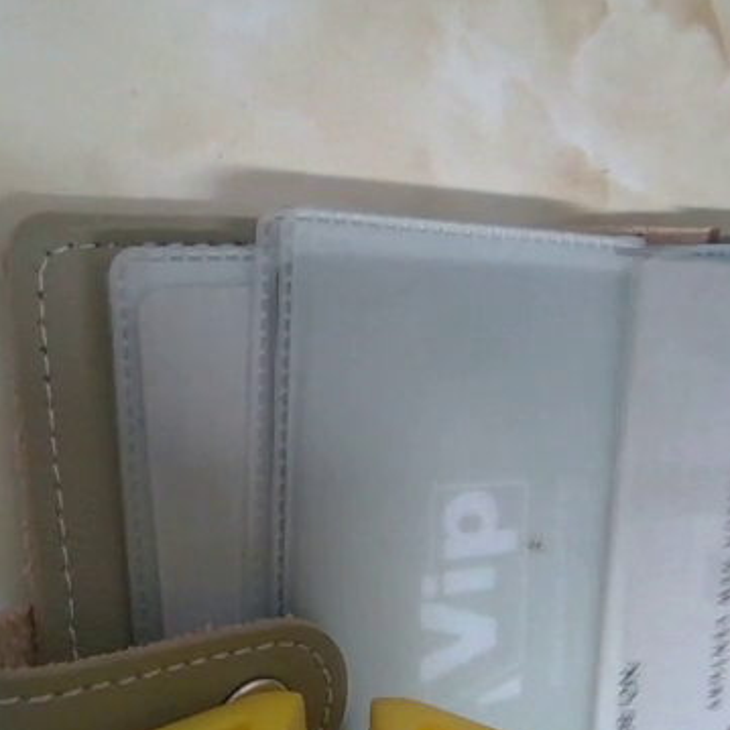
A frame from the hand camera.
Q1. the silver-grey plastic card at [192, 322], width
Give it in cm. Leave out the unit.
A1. 1.6

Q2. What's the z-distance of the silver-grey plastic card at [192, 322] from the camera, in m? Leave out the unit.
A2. 0.089

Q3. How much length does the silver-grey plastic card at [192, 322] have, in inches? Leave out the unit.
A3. 1.7

